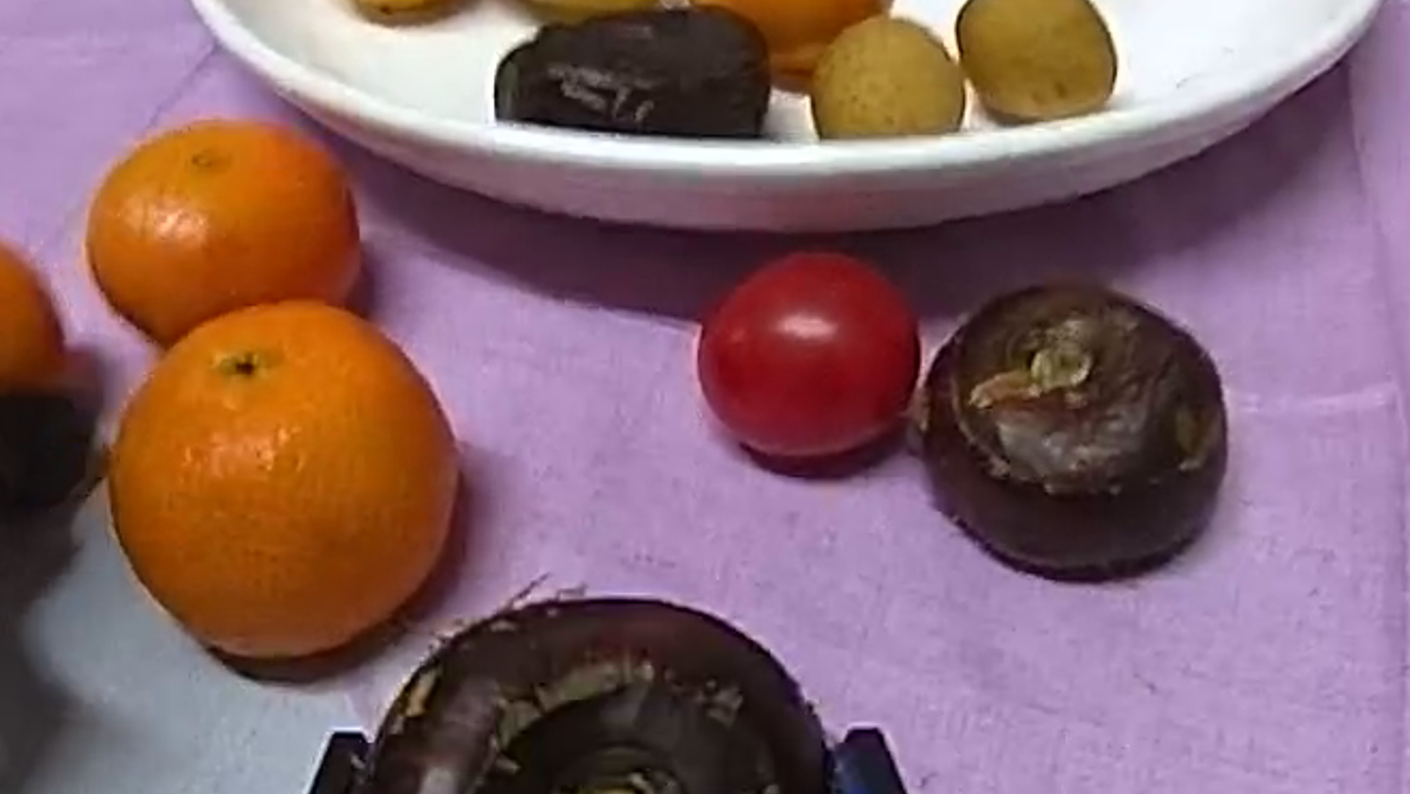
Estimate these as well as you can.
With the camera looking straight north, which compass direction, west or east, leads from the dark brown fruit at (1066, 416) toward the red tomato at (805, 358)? West
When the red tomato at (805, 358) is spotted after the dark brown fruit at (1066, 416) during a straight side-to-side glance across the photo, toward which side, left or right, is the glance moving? Left
